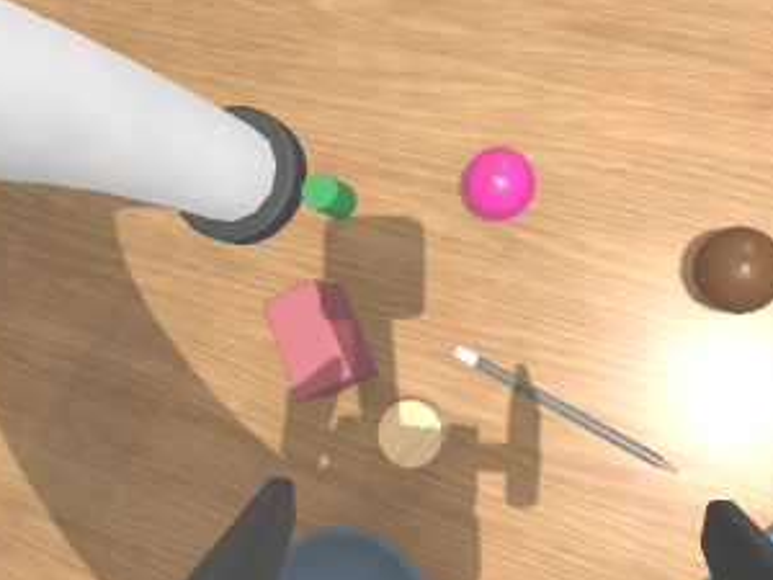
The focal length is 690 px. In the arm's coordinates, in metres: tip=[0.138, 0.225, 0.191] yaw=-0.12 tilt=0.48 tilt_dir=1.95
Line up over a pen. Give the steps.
Pen: pixel (565, 411)
Spot straight below the gripper: (583, 399)
Gap right in the picture ≈ -0.009 m
Gap up in the picture ≈ -0.006 m
Picture right, in the arm's axes = (cos(yaw), sin(yaw)) = (cos(-0.12), sin(-0.12)) = (0.993, -0.120)
Picture up, in the arm's axes = (-sin(yaw), cos(yaw)) = (0.120, 0.993)
Move = gap right × picture right + gap up × picture up = -0.009 × (0.993, -0.120) + (-0.006) × (0.120, 0.993) = (-0.010, -0.005) m
Target = tip + move = (0.138, 0.225) + (-0.010, -0.005) = (0.128, 0.220) m
Distance to move = √((-0.010)² + (-0.005)²) = 0.011 m
Already lined up (within 0.02 m)? 0.011 < 0.02, so yes
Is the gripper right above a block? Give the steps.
Block: pixel (320, 338)
Spot straight below the gripper: (583, 399)
Gap right in the picture ≈ -0.145 m
Gap up in the picture ≈ 0.027 m
Picture right, in the arm's axes = (cos(yaw), sin(yaw)) = (cos(-0.12), sin(-0.12)) = (0.993, -0.120)
Picture up, in the arm's axes = (-sin(yaw), cos(yaw)) = (0.120, 0.993)
Move = gap right × picture right + gap up × picture up = -0.145 × (0.993, -0.120) + 0.027 × (0.120, 0.993) = (-0.141, 0.044) m
Target = tip + move = (0.138, 0.225) + (-0.141, 0.044) = (-0.003, 0.269) m
Distance to move = √((-0.141)² + 0.044²) = 0.148 m
Lined up (within 0.02 m)? 0.148 ≥ 0.02, so no
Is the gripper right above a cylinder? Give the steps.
Cylinder: pixel (413, 431)
Spot straight below the gripper: (583, 399)
Gap right in the picture ≈ -0.095 m
Gap up in the picture ≈ -0.024 m
Picture right, in the arm's axes = (cos(yaw), sin(yaw)) = (cos(-0.12), sin(-0.12)) = (0.993, -0.120)
Picture up, in the arm's axes = (-sin(yaw), cos(yaw)) = (0.120, 0.993)
Move = gap right × picture right + gap up × picture up = -0.095 × (0.993, -0.120) + (-0.024) × (0.120, 0.993) = (-0.097, -0.012) m
Target = tip + move = (0.138, 0.225) + (-0.097, -0.012) = (0.041, 0.213) m
Distance to move = √((-0.097)² + (-0.012)²) = 0.098 m
Lined up (within 0.02 m)? 0.098 ≥ 0.02, so no
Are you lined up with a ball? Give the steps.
Ball: pixel (738, 269)
Spot straight below the gripper: (583, 399)
Gap right in the picture ≈ 0.076 m
Gap up in the picture ≈ 0.074 m
Picture right, in the arm's axes = (cos(yaw), sin(yaw)) = (cos(-0.12), sin(-0.12)) = (0.993, -0.120)
Picture up, in the arm's axes = (-sin(yaw), cos(yaw)) = (0.120, 0.993)
Move = gap right × picture right + gap up × picture up = 0.076 × (0.993, -0.120) + 0.074 × (0.120, 0.993) = (0.084, 0.064) m
Target = tip + move = (0.138, 0.225) + (0.084, 0.064) = (0.222, 0.289) m
Distance to move = √(0.084² + 0.064²) = 0.106 m
Lined up (within 0.02 m)? 0.106 ≥ 0.02, so no
